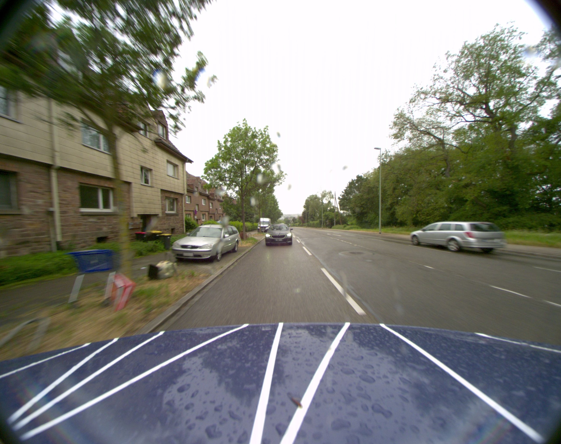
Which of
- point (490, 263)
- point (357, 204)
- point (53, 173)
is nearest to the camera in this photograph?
point (53, 173)

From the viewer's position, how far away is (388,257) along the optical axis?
9.02 m

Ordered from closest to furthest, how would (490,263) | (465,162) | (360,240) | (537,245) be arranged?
1. (490,263)
2. (537,245)
3. (360,240)
4. (465,162)

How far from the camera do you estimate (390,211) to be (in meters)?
37.6

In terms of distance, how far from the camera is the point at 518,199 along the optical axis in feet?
62.6

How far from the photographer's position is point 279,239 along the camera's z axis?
1304cm

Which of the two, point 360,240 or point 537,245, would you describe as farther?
point 360,240

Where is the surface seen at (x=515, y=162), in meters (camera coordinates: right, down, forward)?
(22.37, -5.92, 18.89)

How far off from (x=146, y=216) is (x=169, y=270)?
911 centimetres

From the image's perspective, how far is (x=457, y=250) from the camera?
9.27 metres

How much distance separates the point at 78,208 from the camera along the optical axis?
7.99 meters

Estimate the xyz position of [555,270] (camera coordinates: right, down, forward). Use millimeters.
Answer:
(8851, 1492, 6359)

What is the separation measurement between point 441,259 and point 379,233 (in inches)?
791

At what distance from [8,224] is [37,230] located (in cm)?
71

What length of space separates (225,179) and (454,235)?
49.2 feet

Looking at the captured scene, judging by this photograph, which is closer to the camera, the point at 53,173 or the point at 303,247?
the point at 53,173

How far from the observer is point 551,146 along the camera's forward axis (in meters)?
20.6

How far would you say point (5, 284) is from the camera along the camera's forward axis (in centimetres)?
469

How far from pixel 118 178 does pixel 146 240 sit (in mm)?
3390

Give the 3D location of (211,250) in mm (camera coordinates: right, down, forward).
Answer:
(-2648, 994, 7483)

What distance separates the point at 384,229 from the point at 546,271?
26.7m

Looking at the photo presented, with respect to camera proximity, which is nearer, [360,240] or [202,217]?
[360,240]

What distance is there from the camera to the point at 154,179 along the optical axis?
12.6 m
